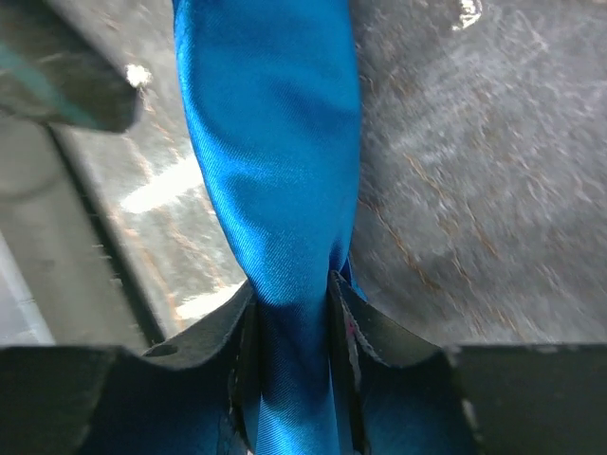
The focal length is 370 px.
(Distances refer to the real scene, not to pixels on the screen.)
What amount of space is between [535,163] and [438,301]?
0.056m

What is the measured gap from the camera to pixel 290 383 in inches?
4.43

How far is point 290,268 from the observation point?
4.24 inches

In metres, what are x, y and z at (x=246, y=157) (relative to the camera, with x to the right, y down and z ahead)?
(-0.015, -0.019, 0.102)

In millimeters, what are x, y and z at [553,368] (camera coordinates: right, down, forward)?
(23, 13, 33)

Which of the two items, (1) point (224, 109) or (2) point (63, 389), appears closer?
(2) point (63, 389)

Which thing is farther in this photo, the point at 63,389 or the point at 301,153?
the point at 301,153

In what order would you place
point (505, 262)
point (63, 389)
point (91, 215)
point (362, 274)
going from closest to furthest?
1. point (63, 389)
2. point (505, 262)
3. point (362, 274)
4. point (91, 215)

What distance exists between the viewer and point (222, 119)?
0.100 meters

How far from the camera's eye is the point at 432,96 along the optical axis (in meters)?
0.117

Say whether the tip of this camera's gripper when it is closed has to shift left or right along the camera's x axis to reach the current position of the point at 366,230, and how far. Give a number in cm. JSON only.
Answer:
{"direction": "right", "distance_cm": 2.7}

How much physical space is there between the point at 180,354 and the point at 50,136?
0.699 ft

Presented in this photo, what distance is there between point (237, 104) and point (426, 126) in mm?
61

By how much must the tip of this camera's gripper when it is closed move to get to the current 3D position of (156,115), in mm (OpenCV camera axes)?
(-68, -75, 27)

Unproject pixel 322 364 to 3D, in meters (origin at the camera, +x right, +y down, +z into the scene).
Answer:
(0.007, 0.043, 0.116)

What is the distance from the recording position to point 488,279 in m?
0.125

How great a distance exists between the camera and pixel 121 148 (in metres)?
0.194

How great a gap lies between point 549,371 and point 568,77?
0.327 feet

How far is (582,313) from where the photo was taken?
0.114 m

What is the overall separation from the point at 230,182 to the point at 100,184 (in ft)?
0.482

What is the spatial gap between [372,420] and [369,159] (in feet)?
0.301

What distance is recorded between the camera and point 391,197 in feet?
0.436

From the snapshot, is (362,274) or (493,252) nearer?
(493,252)

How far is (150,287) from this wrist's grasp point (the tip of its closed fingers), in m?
0.110

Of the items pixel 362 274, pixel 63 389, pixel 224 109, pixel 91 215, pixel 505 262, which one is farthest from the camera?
pixel 91 215

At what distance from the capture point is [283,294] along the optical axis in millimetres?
108

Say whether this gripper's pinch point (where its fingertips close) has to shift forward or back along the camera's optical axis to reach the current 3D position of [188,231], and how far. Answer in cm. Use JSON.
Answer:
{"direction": "forward", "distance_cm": 3.9}
